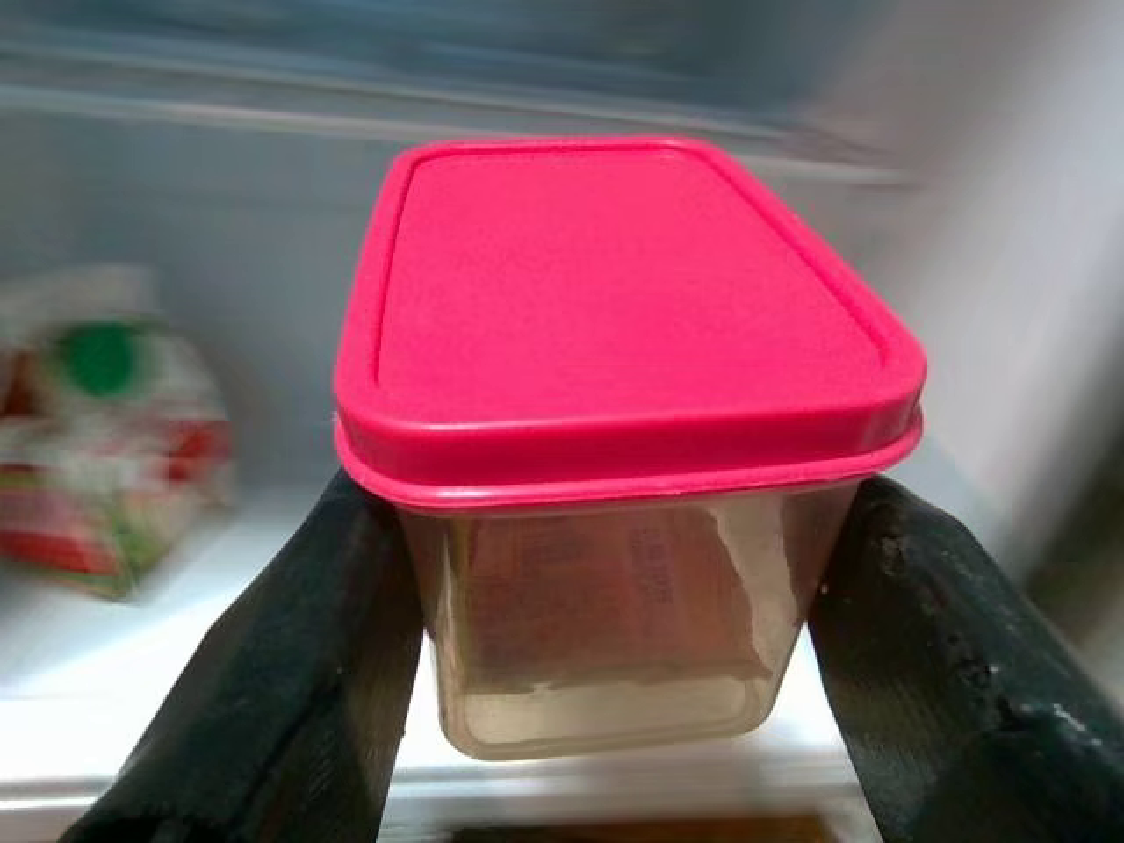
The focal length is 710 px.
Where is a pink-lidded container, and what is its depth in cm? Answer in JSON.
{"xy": [622, 390], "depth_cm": 7.0}
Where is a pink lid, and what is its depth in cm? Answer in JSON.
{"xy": [599, 317], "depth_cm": 8.5}
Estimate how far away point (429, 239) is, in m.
0.104
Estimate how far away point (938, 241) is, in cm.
22.7
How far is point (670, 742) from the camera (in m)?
0.108
